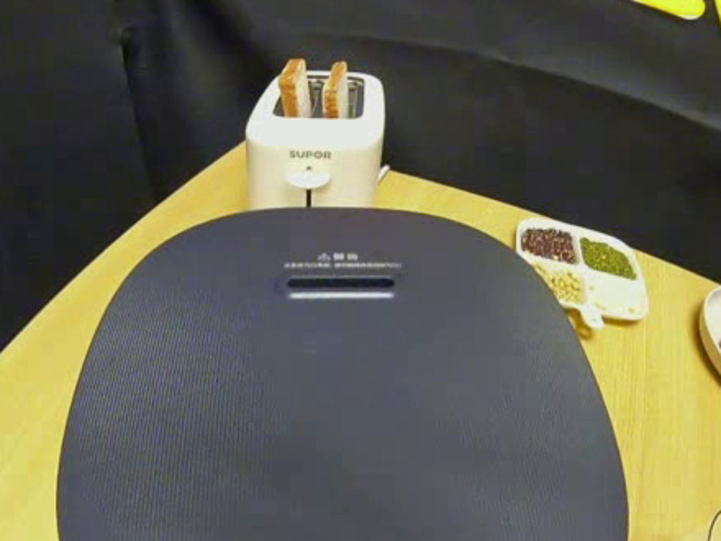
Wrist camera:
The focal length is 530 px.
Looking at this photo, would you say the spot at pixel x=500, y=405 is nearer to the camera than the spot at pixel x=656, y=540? yes
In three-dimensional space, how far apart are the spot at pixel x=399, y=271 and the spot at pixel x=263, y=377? 0.084 metres
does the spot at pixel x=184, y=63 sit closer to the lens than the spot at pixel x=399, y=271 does no
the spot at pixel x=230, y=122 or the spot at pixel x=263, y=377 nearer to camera the spot at pixel x=263, y=377
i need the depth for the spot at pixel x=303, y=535 0.132 metres
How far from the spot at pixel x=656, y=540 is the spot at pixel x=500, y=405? 0.261 metres
